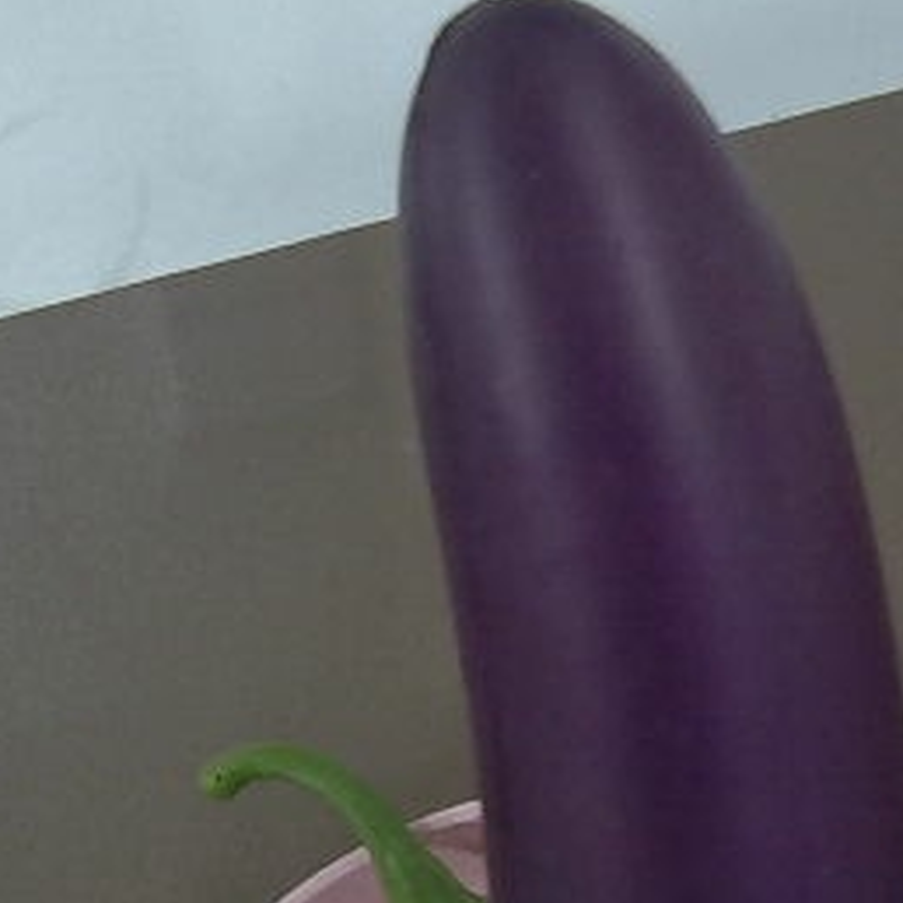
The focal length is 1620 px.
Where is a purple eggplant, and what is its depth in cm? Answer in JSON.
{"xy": [642, 460], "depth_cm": 12.1}
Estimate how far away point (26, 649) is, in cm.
33.4
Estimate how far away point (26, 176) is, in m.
0.46
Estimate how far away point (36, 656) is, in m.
0.33
